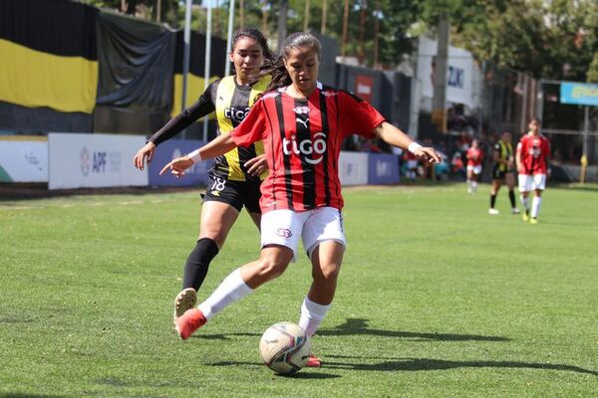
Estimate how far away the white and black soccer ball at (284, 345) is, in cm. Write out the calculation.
Endpoints: (284, 321), (284, 374)
Actual span ≈ 30.7 cm
Span in the image = 374 - 321 = 53 px
Focal length ≈ 1160 px
Depth = focal length × actual span / span in the image = 1160 × 30.7 / 53 = 671.9 cm
